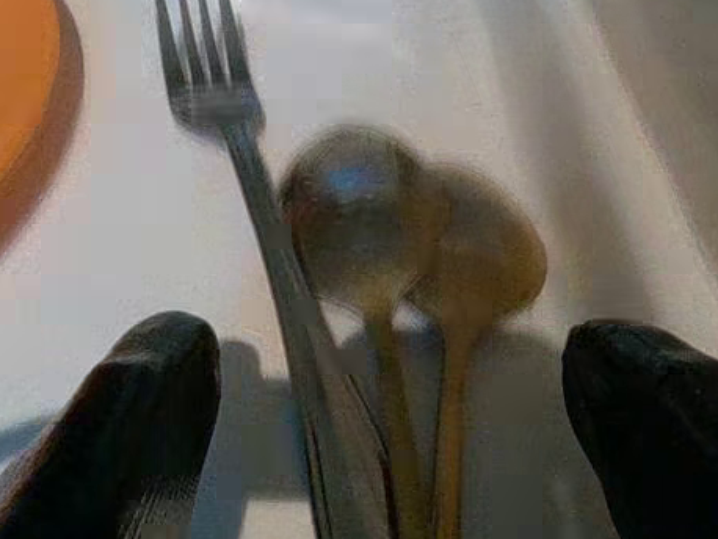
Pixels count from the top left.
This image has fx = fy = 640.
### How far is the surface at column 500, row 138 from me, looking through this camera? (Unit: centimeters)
18.4 centimeters

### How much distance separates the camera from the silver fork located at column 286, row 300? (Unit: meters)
0.137 meters

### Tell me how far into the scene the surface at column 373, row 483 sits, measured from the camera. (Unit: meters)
0.111 meters

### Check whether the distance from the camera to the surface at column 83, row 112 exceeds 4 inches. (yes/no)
yes

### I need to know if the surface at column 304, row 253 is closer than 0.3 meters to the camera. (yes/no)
yes

